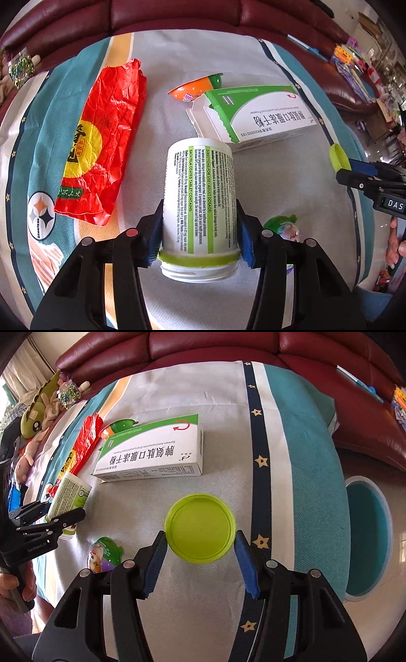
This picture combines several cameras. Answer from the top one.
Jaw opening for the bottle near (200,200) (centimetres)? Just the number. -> 4.4
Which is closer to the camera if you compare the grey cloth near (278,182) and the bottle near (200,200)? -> bottle
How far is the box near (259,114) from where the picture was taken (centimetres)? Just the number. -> 14.8
